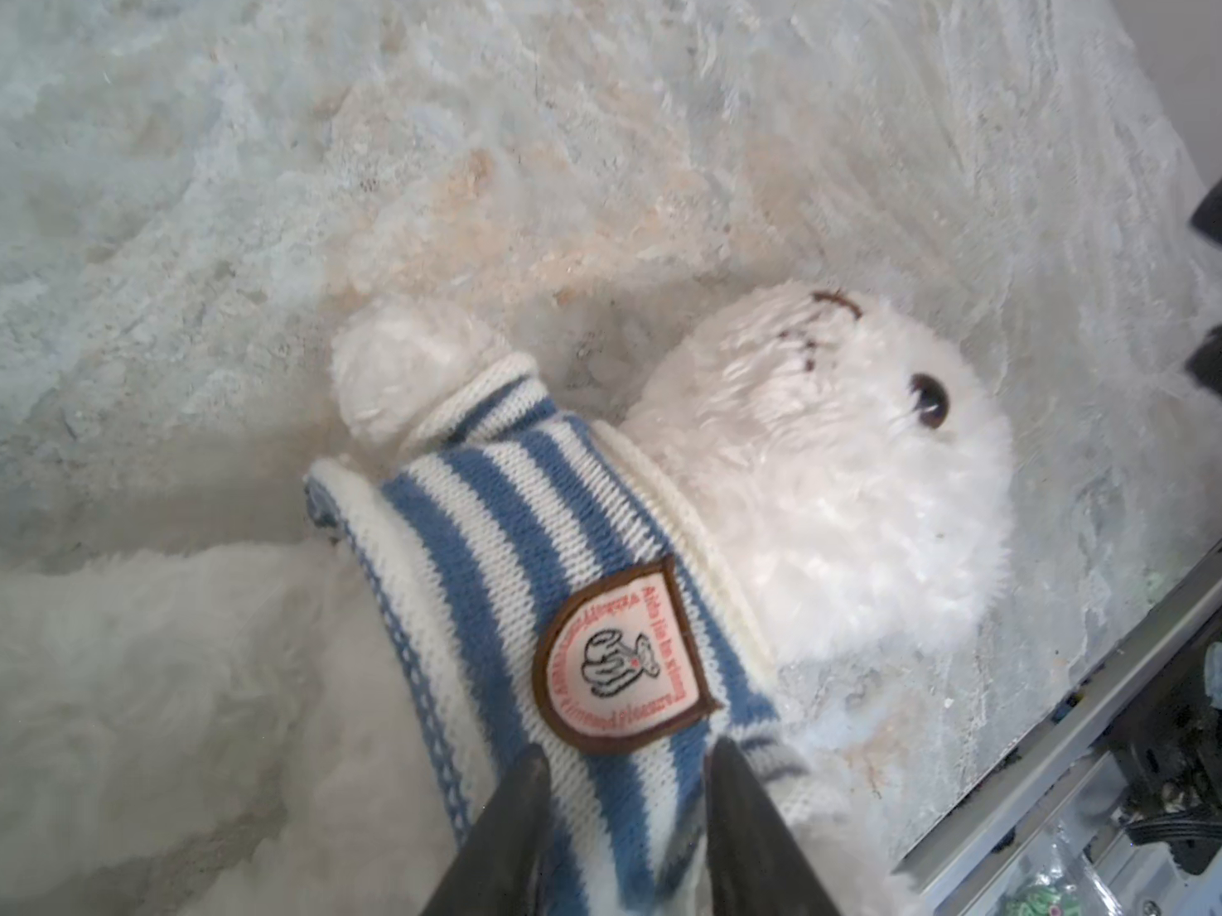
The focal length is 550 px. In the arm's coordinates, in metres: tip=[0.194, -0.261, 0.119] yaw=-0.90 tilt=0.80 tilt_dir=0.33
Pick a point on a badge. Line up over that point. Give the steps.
Badge: at (621, 666)
Going straight down, the gripper lands at: (595, 752)
Offset right in the picture ≈ 0.006 m
Offset up in the picture ≈ 0.014 m
Picture right, in the arm's axes = (cos(yaw), sin(yaw)) = (cos(-0.90), sin(-0.90)) = (0.622, -0.783)
Picture up, in the arm's axes = (-sin(yaw), cos(yaw)) = (0.783, 0.622)
Move = offset right × picture right + offset up × picture up = 0.006 × (0.622, -0.783) + 0.014 × (0.783, 0.622) = (0.015, 0.004) m
Goal = tip + move = (0.194, -0.261) + (0.015, 0.004) = (0.209, -0.257) m
Length of the move = √(0.015² + 0.004²) = 0.016 m
Lined up to begin with (within 0.02 m)? 0.016 < 0.02, so yes
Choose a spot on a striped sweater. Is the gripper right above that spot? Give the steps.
Striped sweater: at (495, 542)
Going straight down, the gripper lands at: (595, 752)
Offset right in the picture ≈ -0.021 m
Offset up in the picture ≈ 0.038 m
Picture right, in the arm's axes = (cos(yaw), sin(yaw)) = (cos(-0.90), sin(-0.90)) = (0.622, -0.783)
Picture up, in the arm's axes = (-sin(yaw), cos(yaw)) = (0.783, 0.622)
Move = offset right × picture right + offset up × picture up = -0.021 × (0.622, -0.783) + 0.038 × (0.783, 0.622) = (0.017, 0.040) m
Goal = tip + move = (0.194, -0.261) + (0.017, 0.040) = (0.211, -0.221) m
Length of the move = √(0.017² + 0.040²) = 0.043 m
Lined up (within 0.02 m)? 0.043 ≥ 0.02, so no
